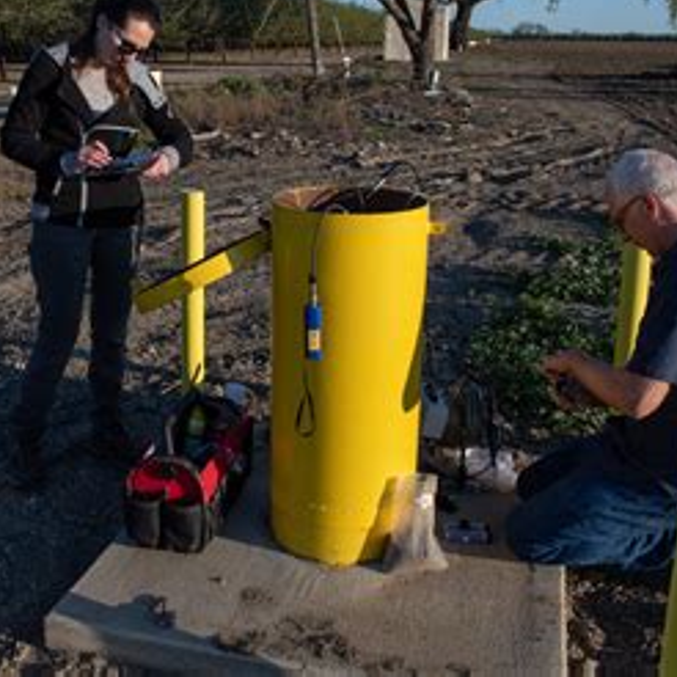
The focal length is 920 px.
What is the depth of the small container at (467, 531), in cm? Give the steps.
Edge pixels: (444, 530), (491, 533)
Physical size ≈ 17.4 cm
Size in pixels = √((491 − 444)² + (533 − 530)²) = 47 px
Depth = focal length × physical size ÷ size in pixels = 920 × 17.4 ÷ 47 = 340.6 cm
